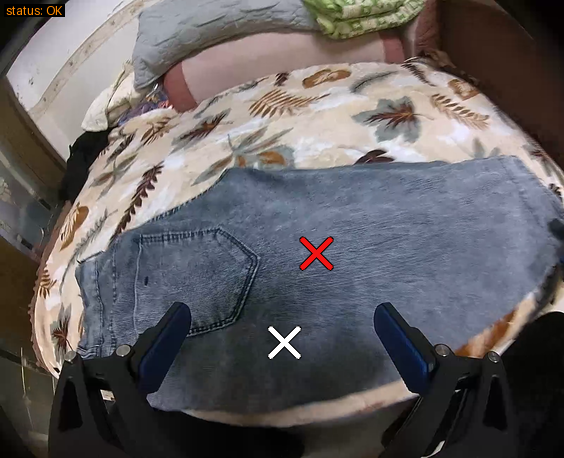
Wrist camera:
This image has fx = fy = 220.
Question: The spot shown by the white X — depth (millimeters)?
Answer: 150 millimeters

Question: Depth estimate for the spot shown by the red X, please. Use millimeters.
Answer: 181 millimeters

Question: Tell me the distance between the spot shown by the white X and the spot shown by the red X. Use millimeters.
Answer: 77 millimeters

